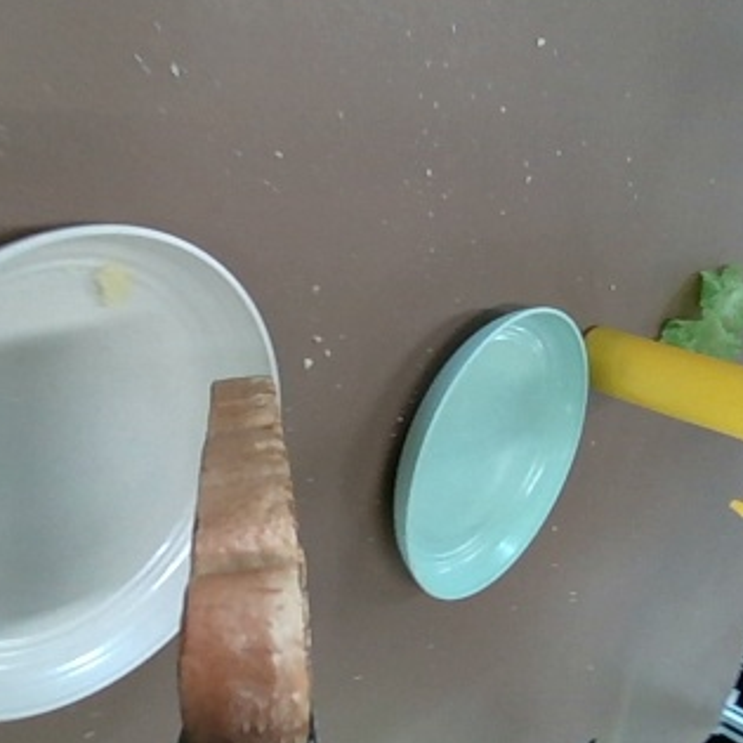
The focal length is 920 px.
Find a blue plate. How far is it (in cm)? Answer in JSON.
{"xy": [494, 437], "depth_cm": 61.5}
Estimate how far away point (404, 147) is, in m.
0.464
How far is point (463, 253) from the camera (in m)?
0.531
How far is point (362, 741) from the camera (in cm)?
63.2
